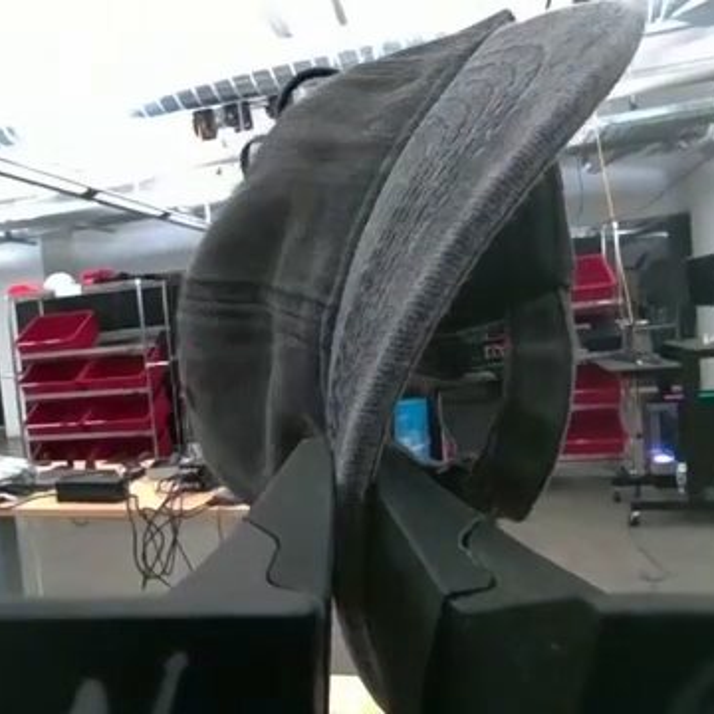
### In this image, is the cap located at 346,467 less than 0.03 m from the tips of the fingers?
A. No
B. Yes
B

